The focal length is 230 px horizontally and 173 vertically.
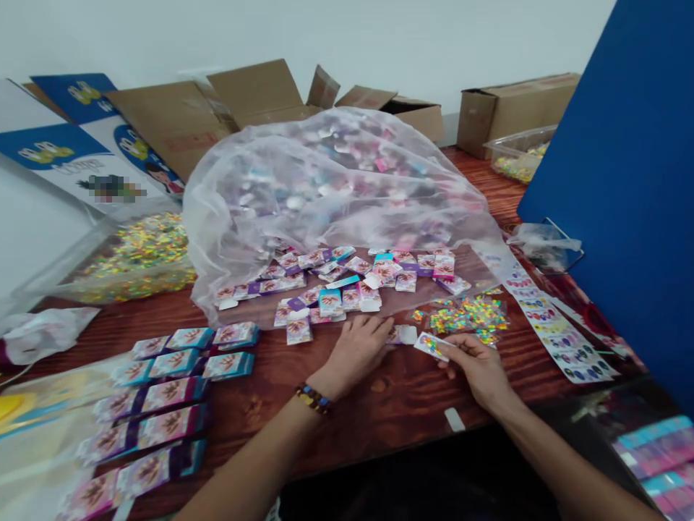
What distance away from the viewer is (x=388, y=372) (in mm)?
368

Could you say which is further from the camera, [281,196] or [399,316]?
[281,196]

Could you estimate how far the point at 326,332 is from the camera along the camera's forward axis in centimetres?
44.8

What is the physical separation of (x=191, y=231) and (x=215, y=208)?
0.278 feet

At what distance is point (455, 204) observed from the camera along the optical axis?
1.927 ft

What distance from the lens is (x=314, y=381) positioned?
30.9cm

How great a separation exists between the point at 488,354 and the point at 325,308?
0.29 meters

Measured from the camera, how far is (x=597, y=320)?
1.060 feet

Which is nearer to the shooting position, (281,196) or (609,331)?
(609,331)

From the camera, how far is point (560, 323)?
0.34 m

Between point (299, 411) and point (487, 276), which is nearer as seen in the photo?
point (299, 411)

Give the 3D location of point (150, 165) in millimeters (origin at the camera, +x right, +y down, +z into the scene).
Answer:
(-610, -402, 847)

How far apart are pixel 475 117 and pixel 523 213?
0.61m

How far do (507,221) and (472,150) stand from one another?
0.59 m

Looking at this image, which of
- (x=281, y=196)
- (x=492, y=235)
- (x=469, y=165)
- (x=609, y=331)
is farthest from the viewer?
(x=469, y=165)

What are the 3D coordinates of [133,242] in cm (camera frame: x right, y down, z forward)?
(-57.2, -6.7, 74.4)

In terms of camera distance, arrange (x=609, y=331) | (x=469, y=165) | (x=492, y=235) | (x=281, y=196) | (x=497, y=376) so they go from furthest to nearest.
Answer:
(x=469, y=165)
(x=281, y=196)
(x=492, y=235)
(x=609, y=331)
(x=497, y=376)

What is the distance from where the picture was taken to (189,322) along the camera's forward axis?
0.57m

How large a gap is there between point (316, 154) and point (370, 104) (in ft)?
1.01

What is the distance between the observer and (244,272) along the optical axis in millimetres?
560

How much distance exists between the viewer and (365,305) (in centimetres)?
44.4

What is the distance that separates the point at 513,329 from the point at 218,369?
0.51 metres

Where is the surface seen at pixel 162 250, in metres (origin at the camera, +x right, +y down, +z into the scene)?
(-0.508, -0.040, 0.749)
